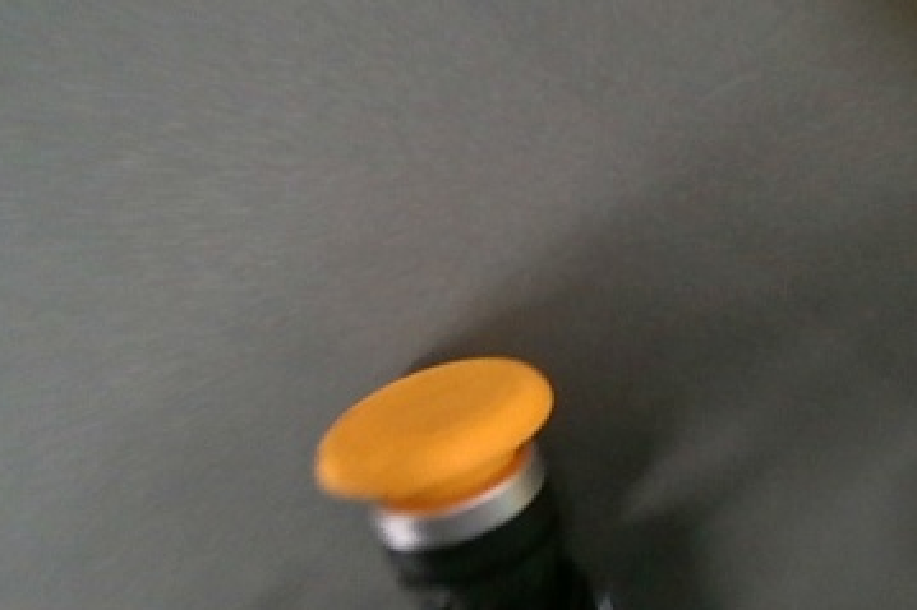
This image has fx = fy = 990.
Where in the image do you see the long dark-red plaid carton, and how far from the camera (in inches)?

not in the image

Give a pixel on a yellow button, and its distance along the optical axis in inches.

(438, 430), 5.9 inches

